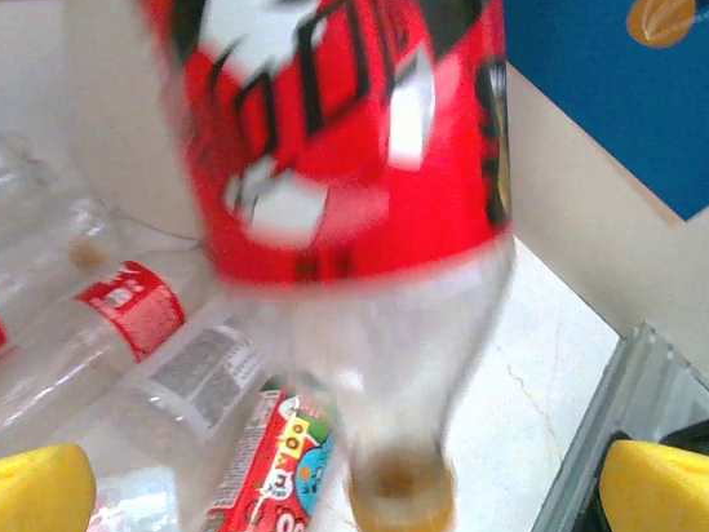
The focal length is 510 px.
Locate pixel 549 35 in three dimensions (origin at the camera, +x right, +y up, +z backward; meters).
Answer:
(0.230, 0.272, -0.612)

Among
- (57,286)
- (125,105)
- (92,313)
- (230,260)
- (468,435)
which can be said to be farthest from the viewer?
(468,435)

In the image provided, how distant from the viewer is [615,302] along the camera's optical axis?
2.286 feet

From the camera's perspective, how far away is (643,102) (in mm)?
585

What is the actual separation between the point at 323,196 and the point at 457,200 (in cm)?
2.5

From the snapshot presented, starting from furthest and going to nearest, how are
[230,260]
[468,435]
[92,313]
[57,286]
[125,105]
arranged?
[468,435]
[125,105]
[57,286]
[92,313]
[230,260]

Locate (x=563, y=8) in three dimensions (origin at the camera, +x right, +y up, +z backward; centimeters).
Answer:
(23.9, 29.5, -59.2)

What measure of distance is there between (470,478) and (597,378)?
234mm

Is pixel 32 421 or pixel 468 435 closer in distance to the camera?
pixel 32 421

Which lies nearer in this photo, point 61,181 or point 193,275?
point 193,275

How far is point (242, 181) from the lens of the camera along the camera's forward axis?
0.313ft

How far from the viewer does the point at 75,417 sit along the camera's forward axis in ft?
1.033

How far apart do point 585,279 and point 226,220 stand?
2.292 feet

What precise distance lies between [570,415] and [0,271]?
506 mm

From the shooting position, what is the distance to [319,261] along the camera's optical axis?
9.6 cm

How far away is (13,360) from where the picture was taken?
0.285m

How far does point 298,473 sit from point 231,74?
0.260 metres

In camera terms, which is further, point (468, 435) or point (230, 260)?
point (468, 435)

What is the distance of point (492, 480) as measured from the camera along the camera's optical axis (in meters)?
0.428

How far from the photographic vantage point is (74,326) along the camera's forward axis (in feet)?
0.970

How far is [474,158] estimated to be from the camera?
0.314 ft

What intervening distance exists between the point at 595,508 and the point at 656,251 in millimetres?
347

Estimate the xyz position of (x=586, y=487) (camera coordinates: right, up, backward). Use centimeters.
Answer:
(21.0, -20.1, -45.8)
